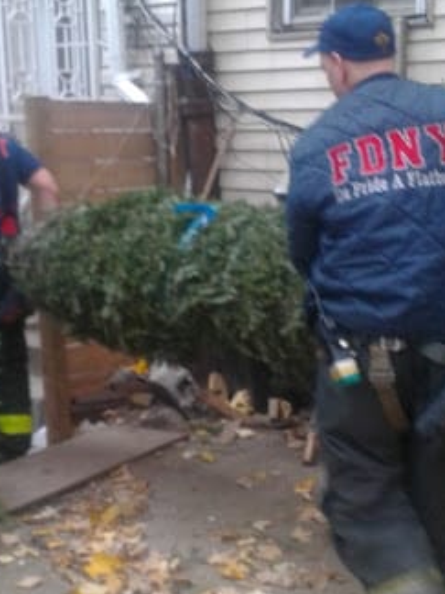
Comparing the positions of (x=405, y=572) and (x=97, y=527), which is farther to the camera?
(x=97, y=527)

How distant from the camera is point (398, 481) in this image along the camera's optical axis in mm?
3554

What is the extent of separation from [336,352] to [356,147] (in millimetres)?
662

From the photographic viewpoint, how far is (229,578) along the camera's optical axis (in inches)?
162

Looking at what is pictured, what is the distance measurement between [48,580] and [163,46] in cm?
489

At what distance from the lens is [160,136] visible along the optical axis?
24.8 feet

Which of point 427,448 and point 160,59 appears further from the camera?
point 160,59

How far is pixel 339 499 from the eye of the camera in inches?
141

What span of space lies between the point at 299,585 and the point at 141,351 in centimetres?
150

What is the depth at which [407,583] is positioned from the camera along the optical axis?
3318mm

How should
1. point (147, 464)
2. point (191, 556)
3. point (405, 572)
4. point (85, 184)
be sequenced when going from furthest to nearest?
1. point (85, 184)
2. point (147, 464)
3. point (191, 556)
4. point (405, 572)

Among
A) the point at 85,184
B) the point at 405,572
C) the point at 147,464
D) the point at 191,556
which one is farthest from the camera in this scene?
the point at 85,184

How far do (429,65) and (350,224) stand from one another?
3.63 m

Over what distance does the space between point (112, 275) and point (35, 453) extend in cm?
105

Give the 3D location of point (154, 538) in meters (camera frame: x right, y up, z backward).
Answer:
(-0.28, -1.00, -4.45)

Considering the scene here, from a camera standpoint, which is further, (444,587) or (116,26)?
(116,26)

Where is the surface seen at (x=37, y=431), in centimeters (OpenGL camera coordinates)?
(-121, -88, -696)

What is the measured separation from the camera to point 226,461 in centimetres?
535

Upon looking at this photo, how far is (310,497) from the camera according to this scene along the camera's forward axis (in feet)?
16.0

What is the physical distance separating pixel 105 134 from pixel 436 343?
4.06m

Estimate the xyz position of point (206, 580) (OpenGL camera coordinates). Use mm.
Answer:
(-64, -1086, -4109)

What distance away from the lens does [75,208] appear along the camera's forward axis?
544 centimetres

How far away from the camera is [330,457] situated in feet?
11.9
